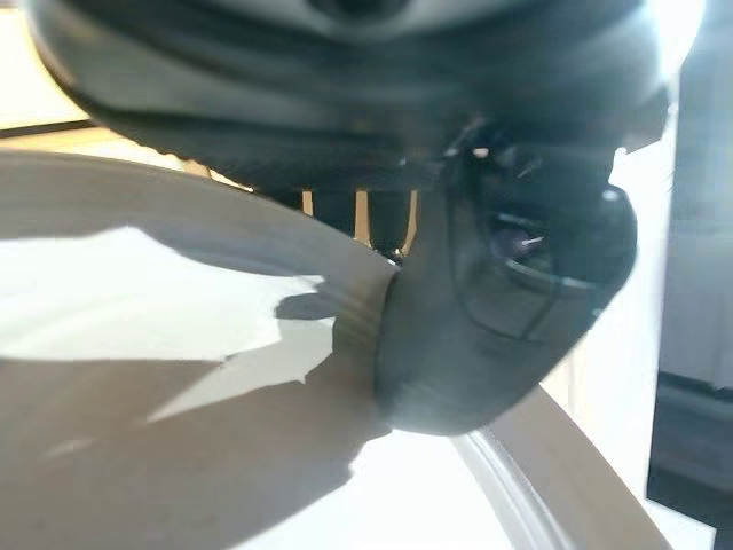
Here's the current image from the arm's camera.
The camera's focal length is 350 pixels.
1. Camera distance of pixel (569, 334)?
2.4 inches.
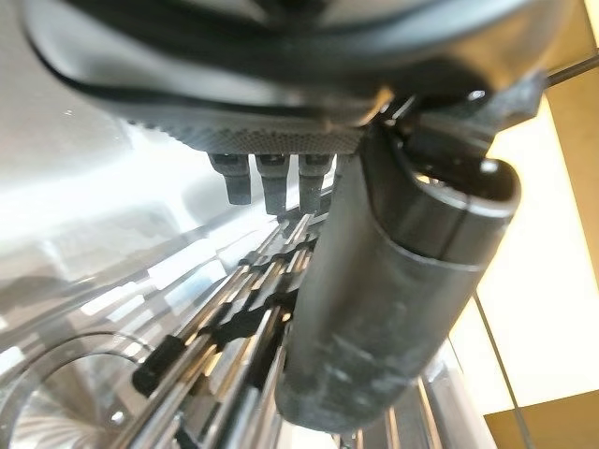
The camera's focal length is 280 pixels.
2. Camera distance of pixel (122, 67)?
1.9 inches.
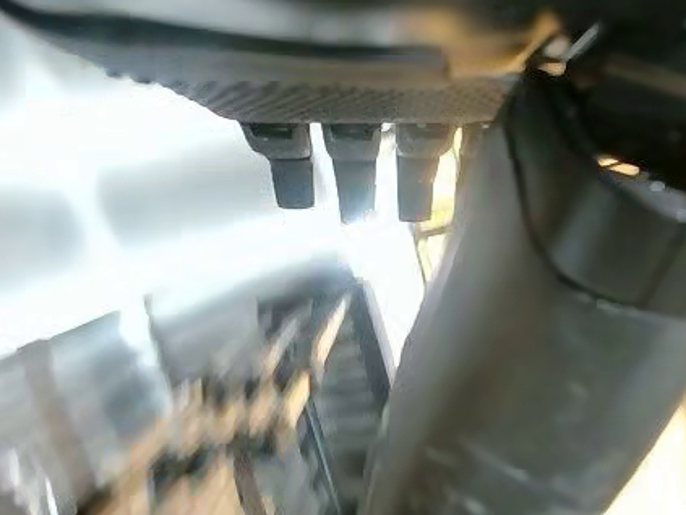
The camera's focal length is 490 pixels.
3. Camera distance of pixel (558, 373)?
2.1 inches.
